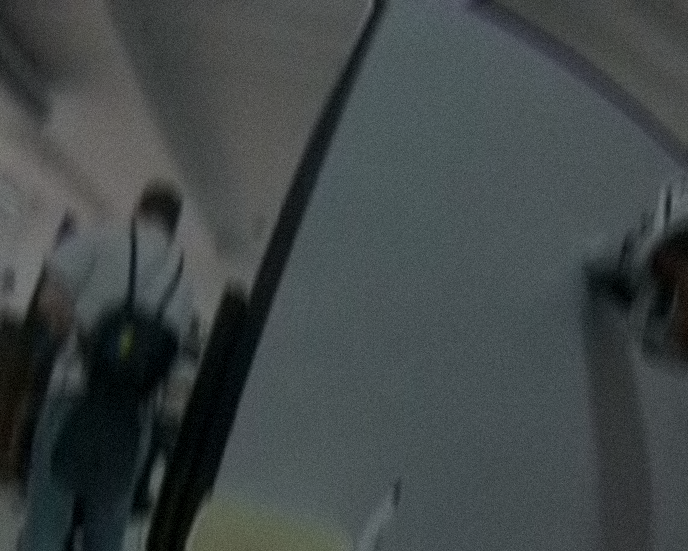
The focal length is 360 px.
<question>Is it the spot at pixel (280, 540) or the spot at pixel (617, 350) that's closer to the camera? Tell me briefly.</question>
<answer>The nearer one is the spot at pixel (280, 540).</answer>
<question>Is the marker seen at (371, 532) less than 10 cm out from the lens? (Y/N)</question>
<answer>N.</answer>
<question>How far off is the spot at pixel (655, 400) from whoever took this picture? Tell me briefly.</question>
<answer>It's roughly 38.6 cm from the lens.</answer>
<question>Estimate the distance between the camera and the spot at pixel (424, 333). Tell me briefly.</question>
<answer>Roughly 33.3 cm from the viewpoint.</answer>
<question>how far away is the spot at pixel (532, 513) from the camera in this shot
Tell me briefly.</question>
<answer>Approximately 29.6 cm.</answer>
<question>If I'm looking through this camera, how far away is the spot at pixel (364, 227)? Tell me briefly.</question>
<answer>Around 35.6 cm.</answer>
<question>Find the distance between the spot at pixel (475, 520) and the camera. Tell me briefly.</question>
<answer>I'd estimate 28.1 cm.</answer>
